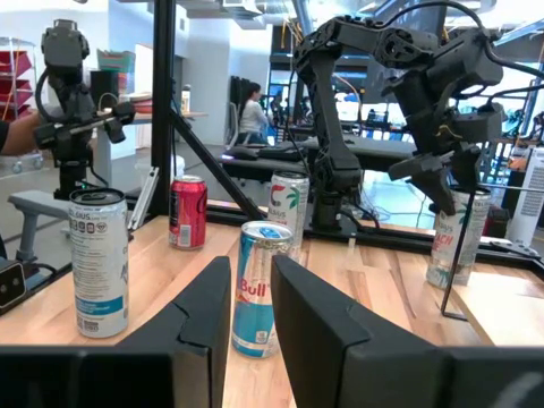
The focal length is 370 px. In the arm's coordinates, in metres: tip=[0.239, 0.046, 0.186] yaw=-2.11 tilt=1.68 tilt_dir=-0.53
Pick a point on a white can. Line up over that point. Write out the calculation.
White can: pixel (286, 207)
Going straight down, the gripper lands: below the image
Error right in the image ≈ 0.093 m
Error up in the image ≈ 0.421 m
Image right, in the arm's axes = (cos(yaw), sin(yaw)) = (cos(-2.11), sin(-2.11)) = (-0.513, -0.858)
Image up, in the arm's axes = (-sin(yaw), cos(yaw)) = (0.858, -0.513)
Move = error right × image right + error up × image up = 0.093 × (-0.513, -0.858) + 0.421 × (0.858, -0.513) = (0.314, -0.296) m
New position = tip + move = (0.239, 0.046) + (0.314, -0.296) = (0.553, -0.250) m
Length of the move = √(0.314² + (-0.296)²) = 0.432 m
Lined up before the move (within 0.02 m)? 0.432 ≥ 0.02, so no
